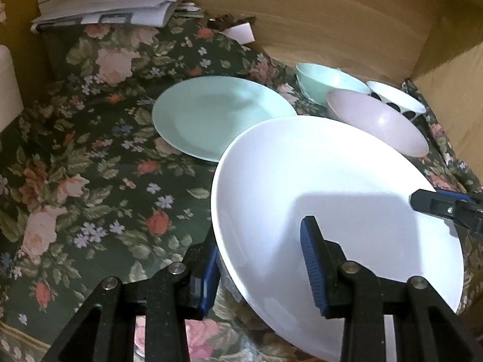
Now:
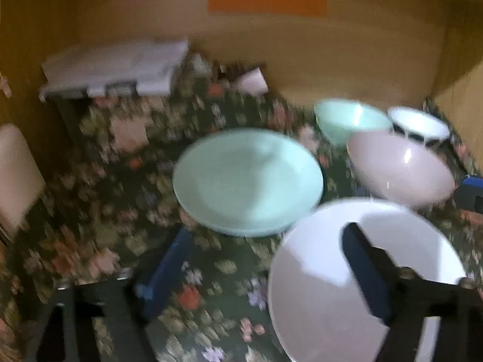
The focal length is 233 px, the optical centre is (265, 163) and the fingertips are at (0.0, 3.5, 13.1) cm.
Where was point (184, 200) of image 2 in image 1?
[161, 129]
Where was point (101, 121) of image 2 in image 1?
[88, 52]
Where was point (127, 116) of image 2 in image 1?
[115, 48]
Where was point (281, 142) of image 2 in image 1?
[261, 91]
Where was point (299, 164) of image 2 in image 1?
[278, 111]
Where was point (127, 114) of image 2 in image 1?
[115, 46]
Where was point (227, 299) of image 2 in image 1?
[197, 224]
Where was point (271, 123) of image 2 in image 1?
[253, 74]
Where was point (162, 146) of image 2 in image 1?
[144, 84]
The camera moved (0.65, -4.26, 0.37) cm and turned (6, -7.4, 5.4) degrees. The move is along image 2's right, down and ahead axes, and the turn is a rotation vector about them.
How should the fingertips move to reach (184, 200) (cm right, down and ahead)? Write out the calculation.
In image 1: (161, 129)
Lens distortion: too large to triangulate
Estimated depth ~ 24.0 cm
Right of the camera ~ -8.8 cm
Down from the camera ~ 4.1 cm
Offset = (right, down, depth) - fingertips = (-8.8, 4.1, 24.0) - (0.0, 3.5, 13.1) = (-8.8, 0.6, 10.9) cm
Would closing now pinch that exact spot? no
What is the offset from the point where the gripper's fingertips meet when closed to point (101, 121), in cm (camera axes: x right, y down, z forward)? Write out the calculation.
In image 1: (88, 52)
Lens distortion: too large to triangulate
Estimated depth ~ 23.9 cm
Right of the camera ~ -20.8 cm
Down from the camera ~ -5.2 cm
Offset = (right, down, depth) - fingertips = (-20.8, -5.2, 23.9) - (0.0, 3.5, 13.1) = (-20.8, -8.7, 10.8) cm
Would closing now pinch that exact spot? no
